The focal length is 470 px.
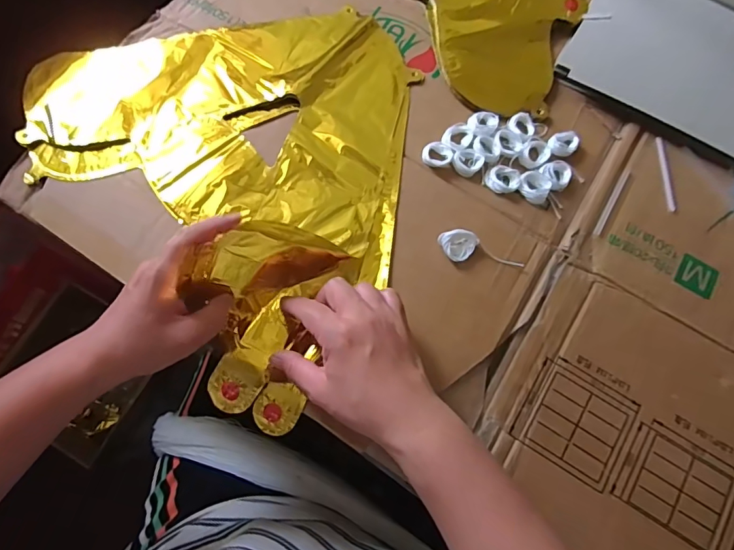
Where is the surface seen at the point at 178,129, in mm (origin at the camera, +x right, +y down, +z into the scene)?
(-186, -142, 434)

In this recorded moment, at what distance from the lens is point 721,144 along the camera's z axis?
51.7cm

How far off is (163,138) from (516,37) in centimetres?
38.4

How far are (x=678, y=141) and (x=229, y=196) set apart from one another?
1.480 feet

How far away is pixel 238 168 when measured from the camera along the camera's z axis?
429mm

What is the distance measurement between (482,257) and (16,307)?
2.621 feet

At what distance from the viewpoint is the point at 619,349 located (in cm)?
43.6

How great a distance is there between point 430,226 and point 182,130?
256mm

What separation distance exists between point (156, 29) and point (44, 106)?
0.145m

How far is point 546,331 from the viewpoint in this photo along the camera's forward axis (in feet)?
1.417

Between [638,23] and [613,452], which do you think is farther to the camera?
[638,23]

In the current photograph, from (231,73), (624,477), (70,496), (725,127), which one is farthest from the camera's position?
(70,496)

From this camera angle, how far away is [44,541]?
782 millimetres

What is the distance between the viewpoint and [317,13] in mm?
510

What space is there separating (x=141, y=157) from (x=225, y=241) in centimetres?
17.0

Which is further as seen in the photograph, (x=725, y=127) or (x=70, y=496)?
(x=70, y=496)

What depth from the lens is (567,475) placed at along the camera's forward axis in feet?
1.321

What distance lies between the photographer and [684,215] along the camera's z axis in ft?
1.602

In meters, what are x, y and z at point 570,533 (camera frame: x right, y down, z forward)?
(0.156, 0.203, 0.392)

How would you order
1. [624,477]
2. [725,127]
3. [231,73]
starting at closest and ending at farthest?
[624,477] < [231,73] < [725,127]

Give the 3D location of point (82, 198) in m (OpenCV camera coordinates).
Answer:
(-0.269, -0.072, 0.407)

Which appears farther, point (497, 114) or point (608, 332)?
point (497, 114)

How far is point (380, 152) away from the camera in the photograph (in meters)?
0.457
